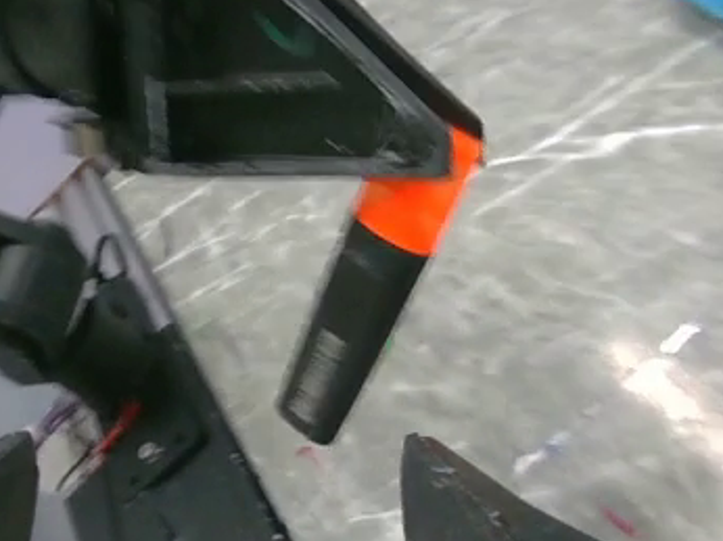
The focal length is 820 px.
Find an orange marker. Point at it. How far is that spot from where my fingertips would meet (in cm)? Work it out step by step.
Where the fingertips would meet: at (214, 454), depth ≈ 14.9 cm
Orange marker: at (402, 216), depth ≈ 22.3 cm
Forward = object depth − fingertip depth = 22.3 − 14.9 = 7.4 cm
Right of the fingertips ≈ 4.8 cm
Down from the fingertips ≈ -5.5 cm
Distance = √(forward² + right² + down²) = √(7.4² + 4.8² + (-5.5)²) = 10.4 cm
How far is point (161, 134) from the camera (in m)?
0.230
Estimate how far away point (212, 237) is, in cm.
61.2
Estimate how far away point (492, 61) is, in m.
0.515
